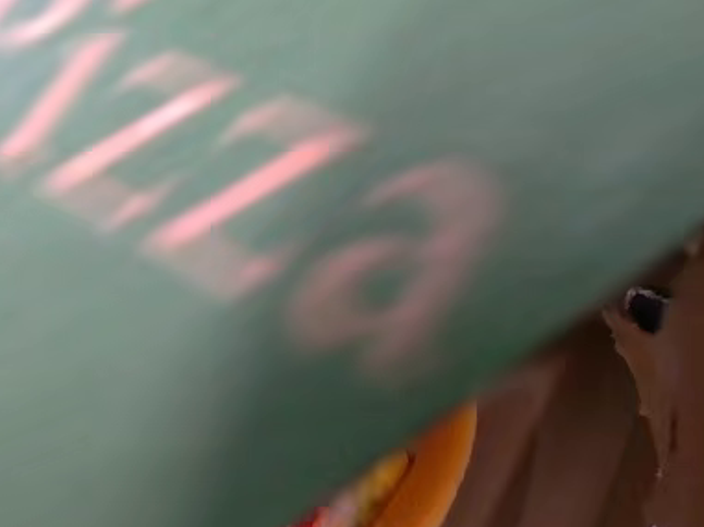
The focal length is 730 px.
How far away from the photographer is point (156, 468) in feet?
0.207

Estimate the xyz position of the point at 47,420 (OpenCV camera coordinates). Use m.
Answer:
(-0.028, 0.014, 0.064)

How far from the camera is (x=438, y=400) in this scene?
72 mm

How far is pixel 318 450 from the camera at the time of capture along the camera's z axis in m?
0.068

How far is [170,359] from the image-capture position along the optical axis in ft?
0.215

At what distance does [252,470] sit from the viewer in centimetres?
6.7

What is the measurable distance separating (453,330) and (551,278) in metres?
0.011

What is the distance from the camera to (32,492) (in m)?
0.062

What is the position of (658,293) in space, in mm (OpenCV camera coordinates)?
(35, 3, 84)

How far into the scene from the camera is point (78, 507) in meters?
0.062

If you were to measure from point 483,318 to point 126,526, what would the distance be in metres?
0.037

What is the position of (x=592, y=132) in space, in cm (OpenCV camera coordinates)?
(2.4, -1.3, 7.3)

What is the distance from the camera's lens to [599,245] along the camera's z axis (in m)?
0.070

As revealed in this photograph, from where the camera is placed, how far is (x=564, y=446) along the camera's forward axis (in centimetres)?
18.9
